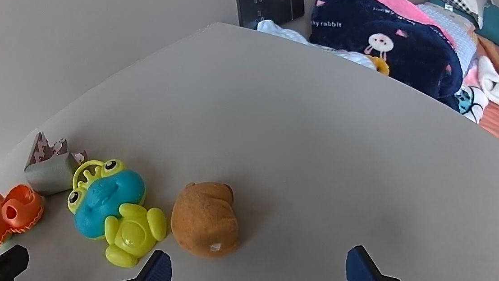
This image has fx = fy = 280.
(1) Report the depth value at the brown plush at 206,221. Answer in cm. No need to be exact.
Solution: 13cm from the camera.
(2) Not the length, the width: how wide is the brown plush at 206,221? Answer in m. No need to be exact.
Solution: Just about 0.04m.
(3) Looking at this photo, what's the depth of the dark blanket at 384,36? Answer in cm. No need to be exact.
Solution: 37cm.
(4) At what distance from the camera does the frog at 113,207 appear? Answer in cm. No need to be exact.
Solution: Approximately 15cm.
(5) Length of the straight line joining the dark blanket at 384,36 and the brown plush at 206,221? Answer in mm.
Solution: Estimated: 420mm.
